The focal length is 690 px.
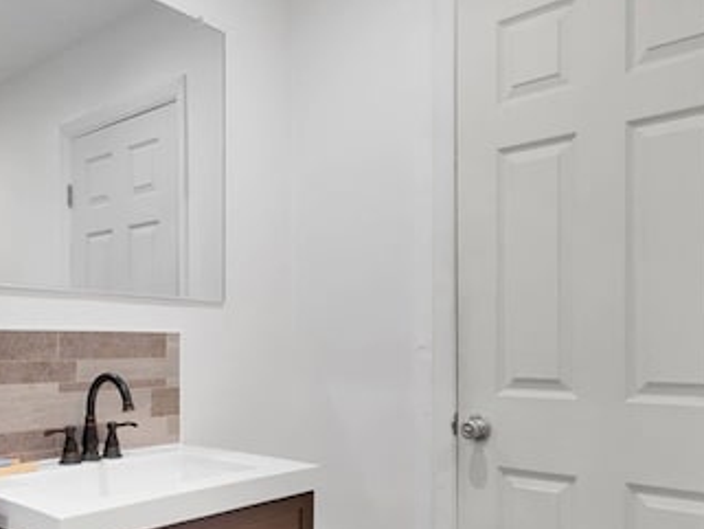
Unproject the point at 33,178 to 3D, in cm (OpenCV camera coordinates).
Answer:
(-76, -20, 163)

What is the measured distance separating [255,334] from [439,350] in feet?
1.91

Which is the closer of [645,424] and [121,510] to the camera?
[121,510]

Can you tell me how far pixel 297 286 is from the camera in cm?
227

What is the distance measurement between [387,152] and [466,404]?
762 millimetres

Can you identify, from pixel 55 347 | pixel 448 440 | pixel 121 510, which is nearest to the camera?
pixel 121 510

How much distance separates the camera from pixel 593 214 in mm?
1755

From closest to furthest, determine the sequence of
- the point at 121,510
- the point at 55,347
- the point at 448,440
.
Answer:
the point at 121,510 → the point at 55,347 → the point at 448,440

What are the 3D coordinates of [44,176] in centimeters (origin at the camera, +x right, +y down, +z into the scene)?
(-75, -21, 165)

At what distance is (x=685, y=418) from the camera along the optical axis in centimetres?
159

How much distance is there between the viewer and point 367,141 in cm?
214

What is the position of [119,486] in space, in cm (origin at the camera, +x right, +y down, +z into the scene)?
(-55, 53, 156)

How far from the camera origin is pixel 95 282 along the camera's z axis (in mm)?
1707

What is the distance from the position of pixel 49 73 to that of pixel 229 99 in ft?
1.86

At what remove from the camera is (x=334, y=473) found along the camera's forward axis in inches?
82.9

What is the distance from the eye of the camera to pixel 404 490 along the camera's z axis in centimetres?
196

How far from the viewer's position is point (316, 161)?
88.6 inches

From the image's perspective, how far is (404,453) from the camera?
1973mm

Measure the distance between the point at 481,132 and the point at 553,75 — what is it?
0.22 meters

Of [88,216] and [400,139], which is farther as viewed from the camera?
[400,139]

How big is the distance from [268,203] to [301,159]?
185 mm

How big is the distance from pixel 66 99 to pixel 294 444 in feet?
3.98
